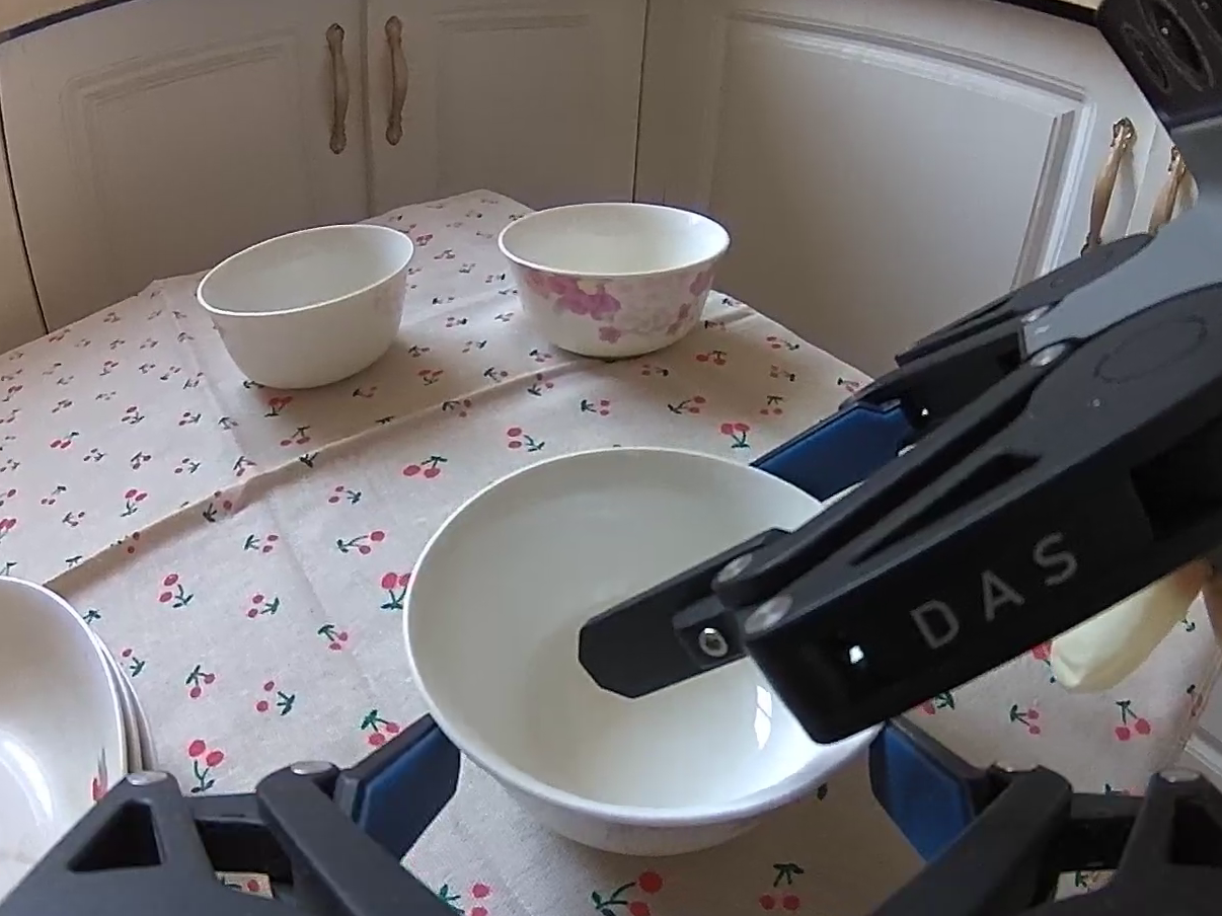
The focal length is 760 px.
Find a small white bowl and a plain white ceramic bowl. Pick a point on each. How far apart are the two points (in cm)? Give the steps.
Small white bowl: pixel (611, 279), depth ≈ 29.6 cm
Plain white ceramic bowl: pixel (678, 768), depth ≈ 17.3 cm
Offset in the image plane ≈ 16.4 cm
Depth offset = 29.6 - 17.3 = 12.3 cm
Distance = √(offset in the image plane² + depth offset²) = √(16.4² + 12.3²) = 20.5 cm
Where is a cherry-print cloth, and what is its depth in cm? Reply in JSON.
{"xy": [233, 530], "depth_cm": 24.5}
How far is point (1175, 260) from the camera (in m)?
0.101
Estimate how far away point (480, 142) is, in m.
0.748
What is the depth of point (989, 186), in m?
0.592
